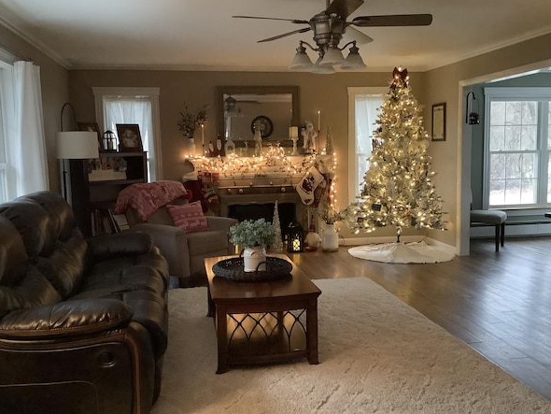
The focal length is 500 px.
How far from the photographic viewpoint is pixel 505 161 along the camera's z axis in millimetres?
7611

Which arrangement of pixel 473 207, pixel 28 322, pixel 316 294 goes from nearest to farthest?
1. pixel 28 322
2. pixel 316 294
3. pixel 473 207

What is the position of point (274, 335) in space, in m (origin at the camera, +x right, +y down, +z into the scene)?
(-0.01, 0.85, 3.32)

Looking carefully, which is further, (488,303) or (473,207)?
(473,207)

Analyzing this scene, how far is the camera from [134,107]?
6.33 m

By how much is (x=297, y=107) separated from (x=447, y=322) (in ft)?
12.2

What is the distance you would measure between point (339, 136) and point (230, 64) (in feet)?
5.71

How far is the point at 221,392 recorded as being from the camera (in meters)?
2.76

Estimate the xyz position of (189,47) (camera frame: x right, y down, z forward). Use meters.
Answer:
(-0.90, -1.66, 5.20)

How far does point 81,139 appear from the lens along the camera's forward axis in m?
4.73

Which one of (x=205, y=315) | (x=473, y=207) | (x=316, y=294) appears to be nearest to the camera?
(x=316, y=294)

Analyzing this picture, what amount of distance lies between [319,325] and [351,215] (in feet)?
9.01

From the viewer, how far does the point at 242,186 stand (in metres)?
6.67

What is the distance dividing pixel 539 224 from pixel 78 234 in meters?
6.59

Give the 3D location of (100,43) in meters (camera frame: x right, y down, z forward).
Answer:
(-1.73, -1.61, 4.94)

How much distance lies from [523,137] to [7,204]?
7.19 meters

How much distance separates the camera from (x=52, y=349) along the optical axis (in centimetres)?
218

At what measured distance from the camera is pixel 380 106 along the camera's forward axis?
6712mm

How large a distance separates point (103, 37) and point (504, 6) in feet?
11.5

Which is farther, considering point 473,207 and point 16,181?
point 473,207

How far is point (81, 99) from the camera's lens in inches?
242

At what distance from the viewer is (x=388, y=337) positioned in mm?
3491

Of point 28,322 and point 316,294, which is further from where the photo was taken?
point 316,294
